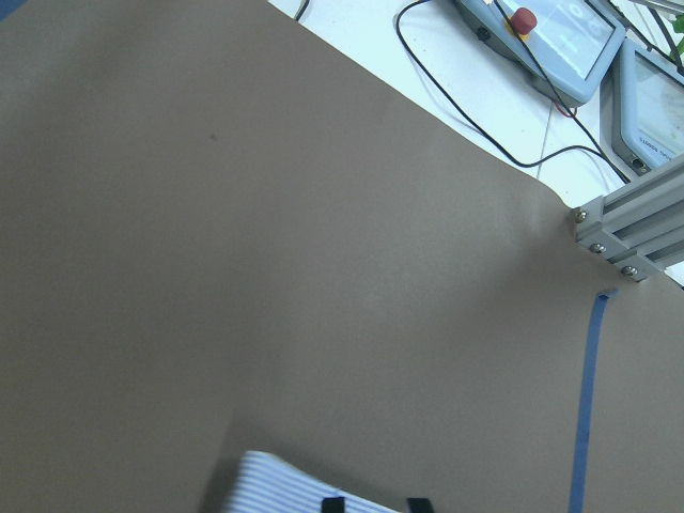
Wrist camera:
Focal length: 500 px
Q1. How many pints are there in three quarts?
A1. Six pints.

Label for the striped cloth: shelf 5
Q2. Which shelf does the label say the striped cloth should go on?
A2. The label says it should go on shelf 5.

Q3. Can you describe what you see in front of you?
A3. Most of the view is a plain brown surface with a strip of blue tape on the right and a striped light-blue cloth-like item at the bottom edge. In the upper right, there are grey-blue devices with screens, one with a red button, along with black cables and the end of a metal frame. Two small dark tips poke in at the bottom, probably your gripper.

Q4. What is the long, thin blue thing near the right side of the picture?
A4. It looks like a strip of blue tape stuck to the brown surface.

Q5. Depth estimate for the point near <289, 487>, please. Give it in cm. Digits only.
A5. 21.7

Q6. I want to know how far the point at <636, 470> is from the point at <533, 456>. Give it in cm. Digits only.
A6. 8.3

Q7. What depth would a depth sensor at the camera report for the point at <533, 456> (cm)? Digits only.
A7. 28.0

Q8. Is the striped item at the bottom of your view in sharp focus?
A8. No, it looks somewhat blurry.

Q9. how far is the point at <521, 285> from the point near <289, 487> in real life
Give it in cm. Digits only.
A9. 19.7

